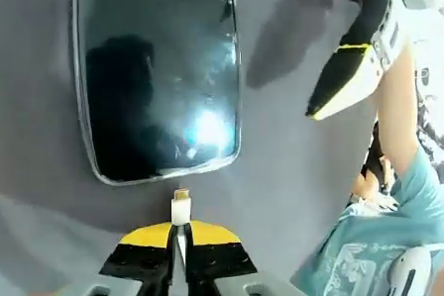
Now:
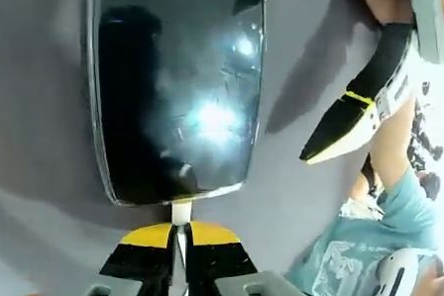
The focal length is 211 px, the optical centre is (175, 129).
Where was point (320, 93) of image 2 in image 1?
[303, 54]
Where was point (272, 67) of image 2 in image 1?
[242, 23]
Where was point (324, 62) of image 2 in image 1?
[302, 24]
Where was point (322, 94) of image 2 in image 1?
[306, 55]
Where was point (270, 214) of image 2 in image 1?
[266, 192]
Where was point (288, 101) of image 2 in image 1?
[267, 58]
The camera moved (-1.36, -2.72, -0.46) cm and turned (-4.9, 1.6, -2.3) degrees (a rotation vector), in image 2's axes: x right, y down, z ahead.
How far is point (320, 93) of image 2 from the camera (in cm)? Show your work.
Match in image 1: (303, 54)
Lens distortion: too large to triangulate
Depth by eye ≈ 10.3 cm
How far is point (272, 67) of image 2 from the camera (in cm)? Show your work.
Match in image 1: (242, 23)
Lens distortion: too large to triangulate
Depth by eye ≈ 8.7 cm
